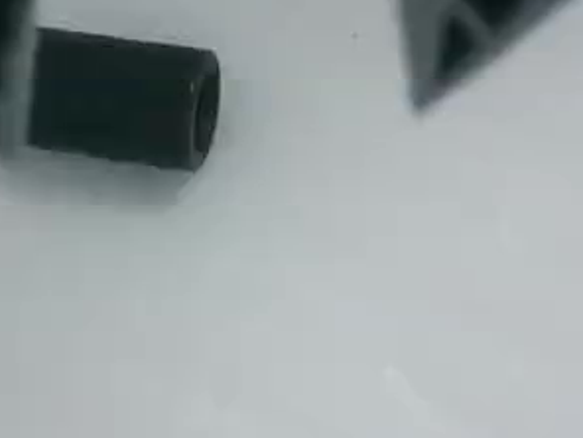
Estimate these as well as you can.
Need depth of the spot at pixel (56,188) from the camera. around 24.0 cm
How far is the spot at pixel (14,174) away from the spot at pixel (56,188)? around 1.2 cm
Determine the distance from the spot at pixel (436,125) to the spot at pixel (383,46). around 2.5 cm
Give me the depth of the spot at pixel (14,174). around 23.9 cm
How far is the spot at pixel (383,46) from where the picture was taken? around 23.8 cm
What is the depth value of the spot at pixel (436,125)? around 24.2 cm
